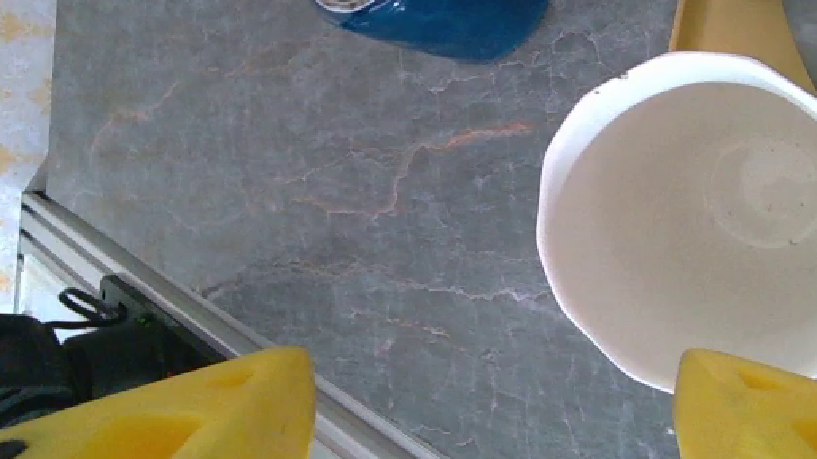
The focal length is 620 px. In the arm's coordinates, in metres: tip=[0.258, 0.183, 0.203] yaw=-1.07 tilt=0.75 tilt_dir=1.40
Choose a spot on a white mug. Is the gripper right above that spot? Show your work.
White mug: pixel (712, 213)
Spot straight below the gripper: (768, 231)
Error right in the image ≈ -0.020 m
Error up in the image ≈ 0.005 m
Image right, in the arm's axes = (cos(yaw), sin(yaw)) = (cos(-1.07), sin(-1.07)) = (0.480, -0.877)
Image up, in the arm's axes = (-sin(yaw), cos(yaw)) = (0.877, 0.480)
Move = error right × image right + error up × image up = -0.020 × (0.480, -0.877) + 0.005 × (0.877, 0.480) = (-0.005, 0.020) m
Target = tip + move = (0.258, 0.183) + (-0.005, 0.020) = (0.253, 0.203) m
Length of the move = √((-0.005)² + 0.020²) = 0.021 m
Lined up (within 0.02 m)? 0.021 ≥ 0.02, so no
